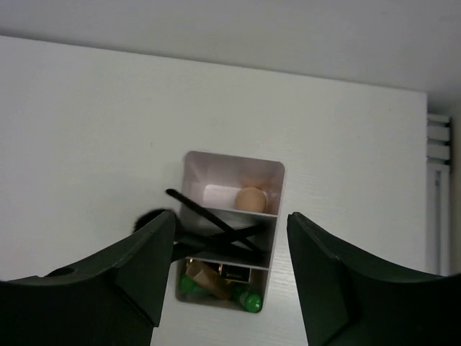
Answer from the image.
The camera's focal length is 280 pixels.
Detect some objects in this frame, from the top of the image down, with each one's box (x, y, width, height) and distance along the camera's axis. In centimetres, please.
white divided organizer box: [176, 151, 109, 160]; 35.2 cm
green bottle: [179, 274, 30, 19]; 29.1 cm
green bottle: [233, 285, 29, 28]; 28.4 cm

